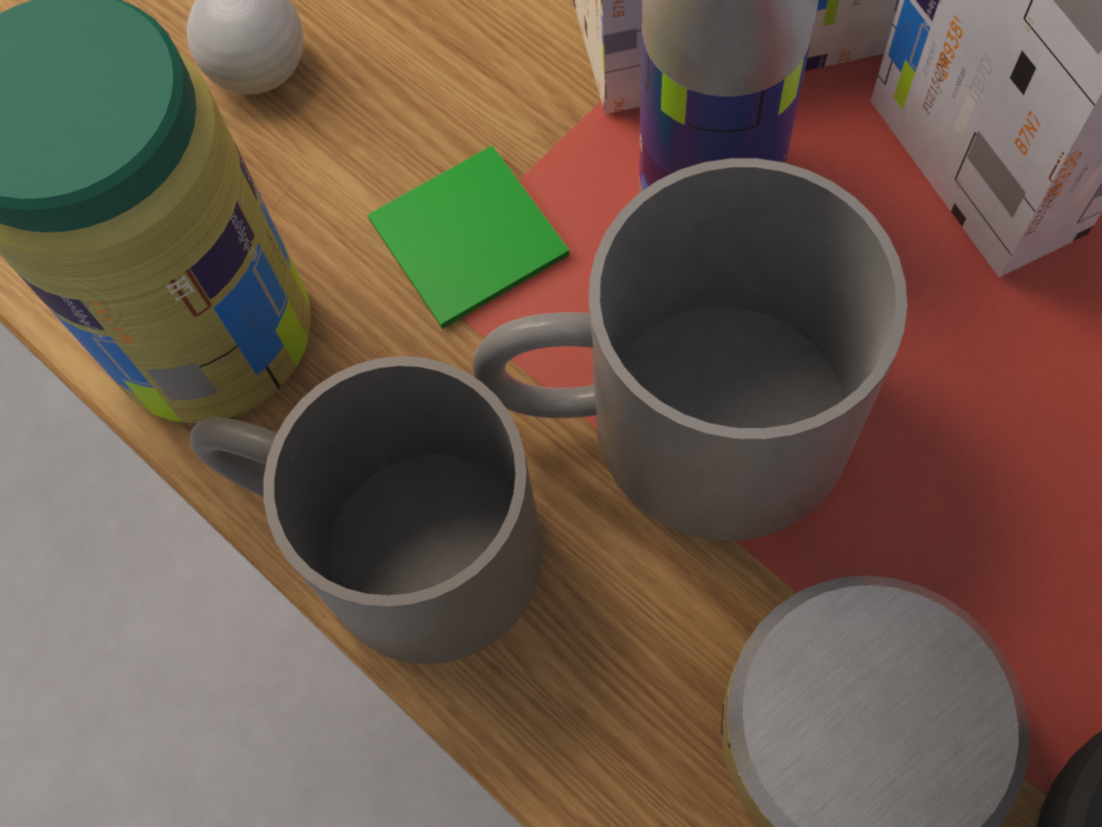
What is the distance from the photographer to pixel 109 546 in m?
1.232

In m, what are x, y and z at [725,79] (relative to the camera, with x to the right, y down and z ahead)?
(0.051, -0.097, 0.374)

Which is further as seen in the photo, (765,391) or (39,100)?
(765,391)

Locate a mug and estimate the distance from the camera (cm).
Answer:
[725,344], 44.7 cm

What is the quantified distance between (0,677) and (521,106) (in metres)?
0.926

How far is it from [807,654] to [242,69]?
28.9 centimetres

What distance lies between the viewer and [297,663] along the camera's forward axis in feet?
3.869

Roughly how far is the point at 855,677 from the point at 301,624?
2.919ft

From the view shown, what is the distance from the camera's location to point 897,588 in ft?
1.246

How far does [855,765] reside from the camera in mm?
361

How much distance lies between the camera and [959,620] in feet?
1.231

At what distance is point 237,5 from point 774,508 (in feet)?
0.863

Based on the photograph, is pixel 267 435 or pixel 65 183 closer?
pixel 65 183

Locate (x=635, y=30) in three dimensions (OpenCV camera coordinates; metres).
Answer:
(0.029, -0.133, 0.449)

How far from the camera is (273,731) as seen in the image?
45.54 inches

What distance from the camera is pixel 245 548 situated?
1.419 ft

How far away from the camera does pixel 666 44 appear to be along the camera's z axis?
37.3cm

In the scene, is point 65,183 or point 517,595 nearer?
point 65,183

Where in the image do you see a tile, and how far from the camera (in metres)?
(467,236), 0.469 metres
